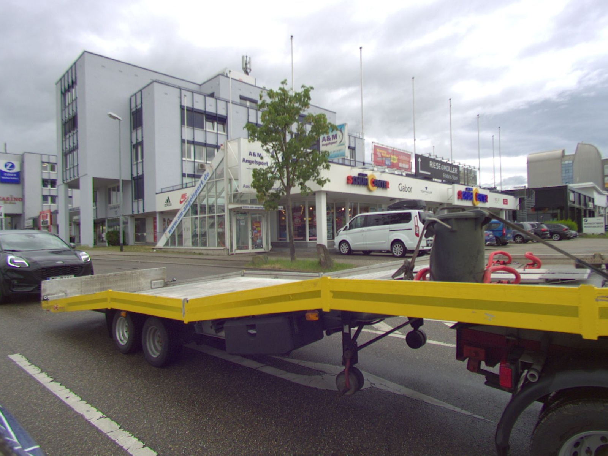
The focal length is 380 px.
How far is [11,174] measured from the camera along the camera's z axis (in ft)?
229

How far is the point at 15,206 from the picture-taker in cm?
7039

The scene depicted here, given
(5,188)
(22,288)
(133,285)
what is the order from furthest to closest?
1. (5,188)
2. (22,288)
3. (133,285)

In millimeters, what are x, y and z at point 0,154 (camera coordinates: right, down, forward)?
(-55767, -13116, 69226)

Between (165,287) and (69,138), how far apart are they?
120 ft

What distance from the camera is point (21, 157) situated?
71286 millimetres

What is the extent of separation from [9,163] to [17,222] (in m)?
11.9

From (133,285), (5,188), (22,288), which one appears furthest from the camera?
(5,188)

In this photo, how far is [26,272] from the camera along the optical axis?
7.57 m

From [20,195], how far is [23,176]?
3.83 m

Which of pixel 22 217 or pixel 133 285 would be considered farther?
pixel 22 217

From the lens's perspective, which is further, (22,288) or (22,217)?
(22,217)

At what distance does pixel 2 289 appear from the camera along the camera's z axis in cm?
742

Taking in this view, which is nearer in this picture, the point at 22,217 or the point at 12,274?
the point at 12,274

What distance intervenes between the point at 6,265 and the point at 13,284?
0.39 meters

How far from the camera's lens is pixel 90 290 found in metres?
6.42

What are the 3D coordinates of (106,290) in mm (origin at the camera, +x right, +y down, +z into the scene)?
(-3445, 1055, 6608)

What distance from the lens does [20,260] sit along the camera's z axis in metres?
7.61

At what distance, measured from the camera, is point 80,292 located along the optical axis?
20.8 feet

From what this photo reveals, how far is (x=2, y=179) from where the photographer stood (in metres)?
68.9

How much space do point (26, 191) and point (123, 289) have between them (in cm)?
7912

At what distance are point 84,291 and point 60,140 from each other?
40.1 metres

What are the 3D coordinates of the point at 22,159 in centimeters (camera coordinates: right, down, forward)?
(-5339, -1263, 7137)
